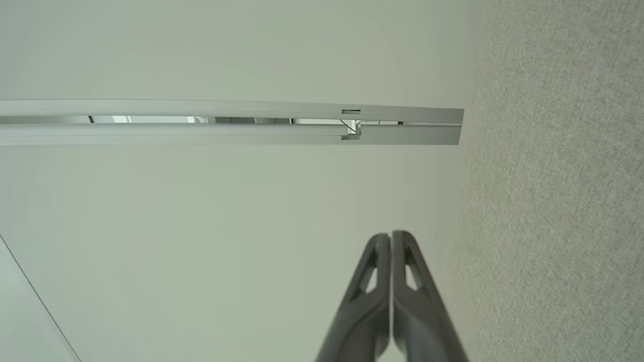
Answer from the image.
how much farther is the point at (252, 187) compared to the point at (333, 24)
Answer in centimetres. Leave out the unit.
16.1
am i right that the point at (508, 315) is further from camera than the point at (373, 130)
No
In this image, is the point at (192, 203) over 170 centimetres away from the camera?
No
